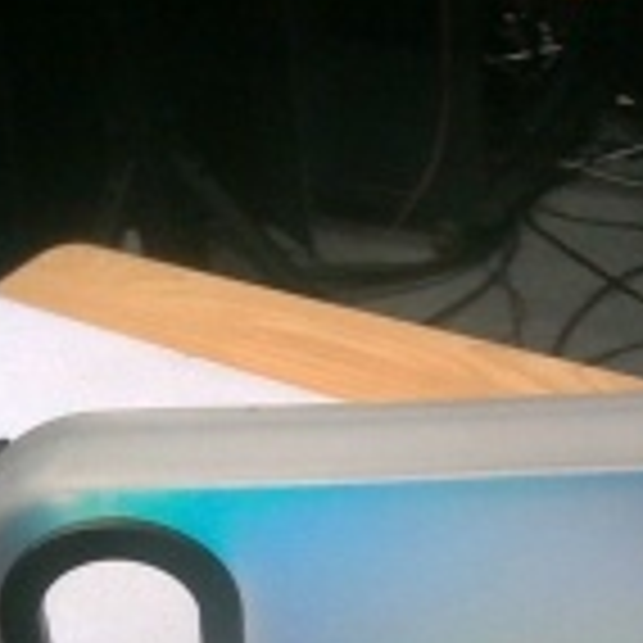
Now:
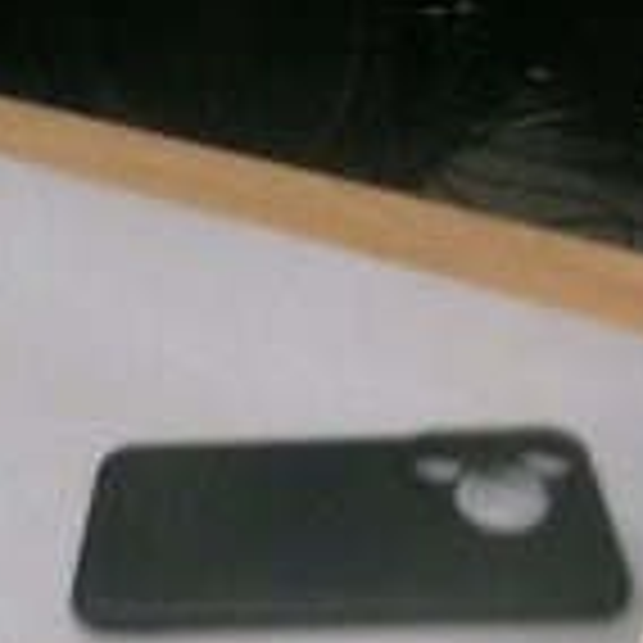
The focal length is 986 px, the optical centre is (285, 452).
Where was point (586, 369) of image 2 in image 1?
out of view
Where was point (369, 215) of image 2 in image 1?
[515, 385]
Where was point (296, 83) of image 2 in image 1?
[384, 144]
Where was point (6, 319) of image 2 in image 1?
hidden
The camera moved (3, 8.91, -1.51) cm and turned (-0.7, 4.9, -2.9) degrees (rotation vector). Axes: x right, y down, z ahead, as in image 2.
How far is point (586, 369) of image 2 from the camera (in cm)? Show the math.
Match in image 1: out of view, so can't triangulate
Estimated depth ≈ 37.3 cm
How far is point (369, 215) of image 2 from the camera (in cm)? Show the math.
Match in image 1: (515, 385)
Lens distortion: small
With the camera's turn undone = (515, 385) rotated by (0.7, -4.9, 2.9) degrees = (431, 384)
Disparity in y = 384 − 215 = 169 px
Pixels from centre = 384 − 452 = -68 px
Depth = (focal length × move down − pixels from centre × move ahead) ÷ disparity = (986 × 8.91 − (-68) × (-1.51)) ÷ 169 = (8785.26 − 102.68) ÷ 169 = 8682.58 ÷ 169 = 51.4 cm
